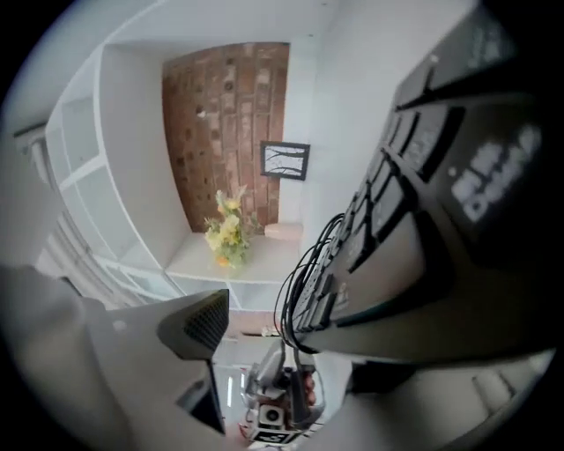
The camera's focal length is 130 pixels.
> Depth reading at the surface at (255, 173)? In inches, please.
19.5
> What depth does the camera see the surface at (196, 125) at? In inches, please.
14.5
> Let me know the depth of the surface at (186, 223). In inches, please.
20.4
